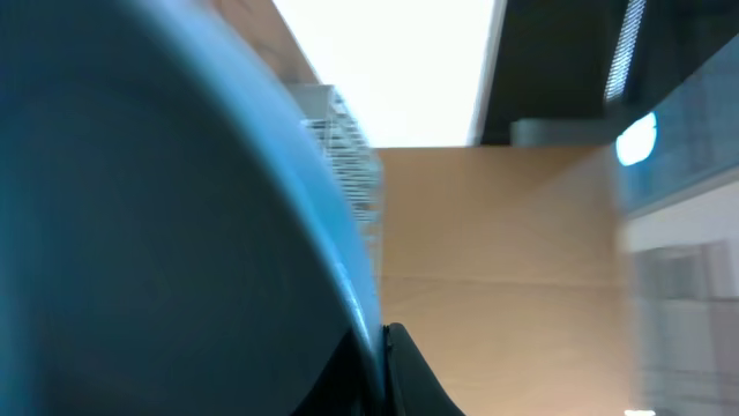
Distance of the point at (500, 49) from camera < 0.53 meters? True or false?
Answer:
false
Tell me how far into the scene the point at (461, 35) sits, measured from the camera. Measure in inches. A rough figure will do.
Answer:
27 inches
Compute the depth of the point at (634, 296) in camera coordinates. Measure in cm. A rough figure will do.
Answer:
100 centimeters
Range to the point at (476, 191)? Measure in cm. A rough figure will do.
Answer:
113 centimeters
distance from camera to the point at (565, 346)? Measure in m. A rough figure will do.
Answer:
1.01 meters
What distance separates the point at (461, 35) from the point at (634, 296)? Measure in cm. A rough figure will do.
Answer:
84 centimeters
